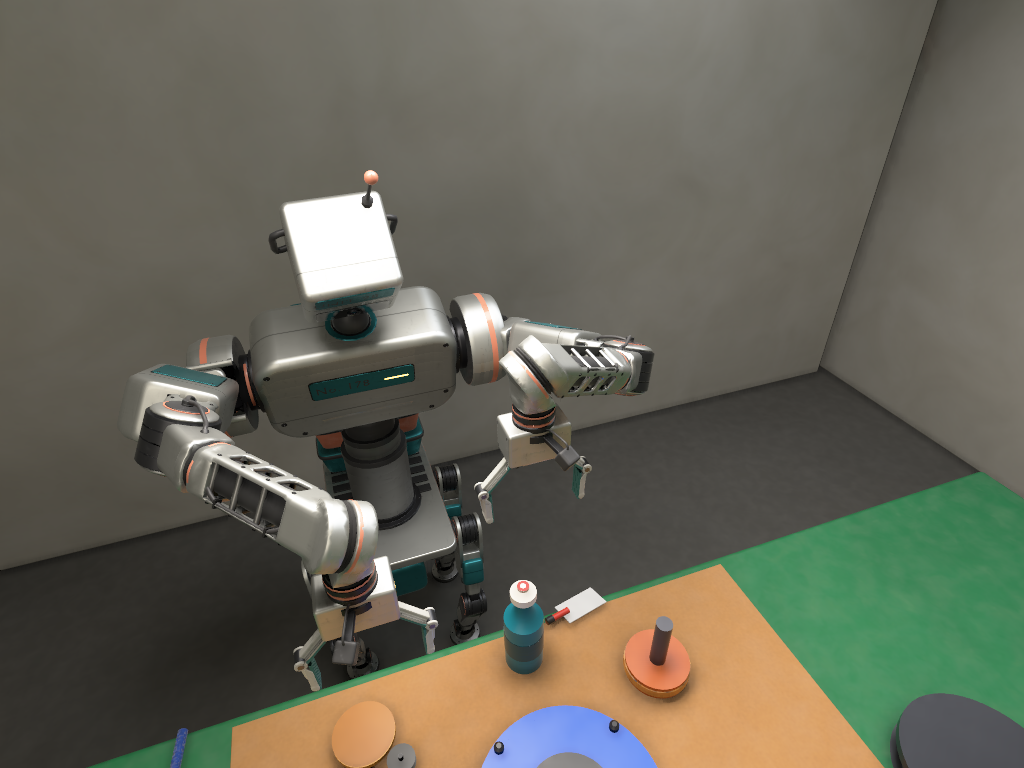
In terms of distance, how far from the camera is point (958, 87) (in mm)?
2223

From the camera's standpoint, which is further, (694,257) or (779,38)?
(694,257)

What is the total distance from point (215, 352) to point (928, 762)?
1347 mm

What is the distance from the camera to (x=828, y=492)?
2369 mm

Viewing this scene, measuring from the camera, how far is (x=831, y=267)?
272.9 centimetres

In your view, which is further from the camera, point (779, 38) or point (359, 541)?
point (779, 38)

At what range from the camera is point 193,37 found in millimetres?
1509

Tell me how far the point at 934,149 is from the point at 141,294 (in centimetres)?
298.6

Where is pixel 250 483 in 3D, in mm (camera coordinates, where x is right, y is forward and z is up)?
(-319, 708, -121)

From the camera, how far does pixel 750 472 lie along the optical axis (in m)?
2.48

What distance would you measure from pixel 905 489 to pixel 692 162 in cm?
158.1

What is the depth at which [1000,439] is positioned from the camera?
2.34 m

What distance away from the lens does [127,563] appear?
7.022 feet

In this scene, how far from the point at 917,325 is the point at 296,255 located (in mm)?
2697

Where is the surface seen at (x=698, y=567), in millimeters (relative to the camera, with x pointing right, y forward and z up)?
(387, 1204, -381)

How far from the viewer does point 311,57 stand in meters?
1.62

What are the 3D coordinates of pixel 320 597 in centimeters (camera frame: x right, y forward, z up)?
(-23.1, 70.0, -25.7)

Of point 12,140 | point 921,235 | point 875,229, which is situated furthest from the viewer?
point 875,229

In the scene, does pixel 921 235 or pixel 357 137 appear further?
pixel 921 235

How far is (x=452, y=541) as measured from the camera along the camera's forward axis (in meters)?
1.48

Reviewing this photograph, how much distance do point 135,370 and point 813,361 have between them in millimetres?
3042

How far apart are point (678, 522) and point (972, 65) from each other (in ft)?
6.66

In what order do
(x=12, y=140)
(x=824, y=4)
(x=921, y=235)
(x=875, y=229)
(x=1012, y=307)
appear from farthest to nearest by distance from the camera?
1. (x=875, y=229)
2. (x=921, y=235)
3. (x=1012, y=307)
4. (x=824, y=4)
5. (x=12, y=140)
